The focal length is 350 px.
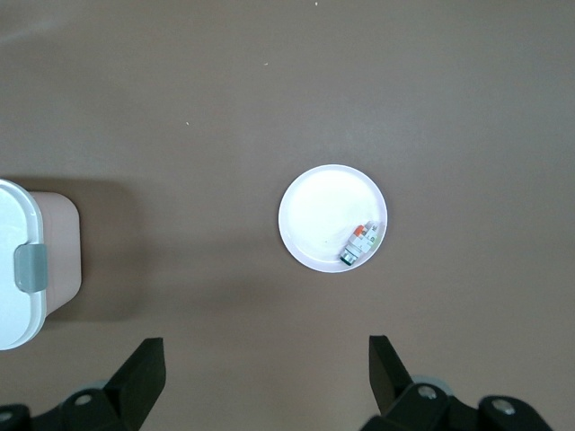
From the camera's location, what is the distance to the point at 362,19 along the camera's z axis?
1.898 ft

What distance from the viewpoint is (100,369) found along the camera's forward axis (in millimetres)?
634

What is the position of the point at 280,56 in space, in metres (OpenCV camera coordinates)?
(-0.015, -0.272, 0.585)

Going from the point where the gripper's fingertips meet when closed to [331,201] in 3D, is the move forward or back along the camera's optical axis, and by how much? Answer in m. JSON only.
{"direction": "forward", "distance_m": 0.438}

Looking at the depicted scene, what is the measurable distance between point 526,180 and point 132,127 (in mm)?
690

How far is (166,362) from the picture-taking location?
2.070ft

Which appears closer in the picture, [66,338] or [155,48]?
[155,48]

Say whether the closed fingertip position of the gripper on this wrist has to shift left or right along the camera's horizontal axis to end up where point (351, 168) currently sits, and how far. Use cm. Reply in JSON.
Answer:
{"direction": "right", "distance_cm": 11.6}

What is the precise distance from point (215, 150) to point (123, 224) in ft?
0.685

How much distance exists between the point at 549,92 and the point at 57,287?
857 millimetres

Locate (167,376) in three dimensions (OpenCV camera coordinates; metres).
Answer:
(-0.224, 0.294, 0.634)

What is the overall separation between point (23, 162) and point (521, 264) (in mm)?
895

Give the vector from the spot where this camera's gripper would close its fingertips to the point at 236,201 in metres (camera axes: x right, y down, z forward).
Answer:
(-0.081, -0.087, 0.443)

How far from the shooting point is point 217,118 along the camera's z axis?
595 millimetres

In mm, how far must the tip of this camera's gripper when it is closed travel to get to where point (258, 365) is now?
515

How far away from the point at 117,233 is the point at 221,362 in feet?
0.980

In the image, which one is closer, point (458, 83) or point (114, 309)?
point (458, 83)

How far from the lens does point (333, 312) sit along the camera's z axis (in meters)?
0.621

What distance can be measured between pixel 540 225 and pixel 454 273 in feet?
0.562

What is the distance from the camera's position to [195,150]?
600mm

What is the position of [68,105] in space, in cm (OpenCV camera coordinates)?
(-38.1, -19.3, 59.5)

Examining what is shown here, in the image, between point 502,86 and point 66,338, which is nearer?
point 502,86

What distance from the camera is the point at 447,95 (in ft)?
1.928

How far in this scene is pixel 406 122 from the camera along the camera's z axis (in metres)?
0.592

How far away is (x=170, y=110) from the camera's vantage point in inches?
23.38
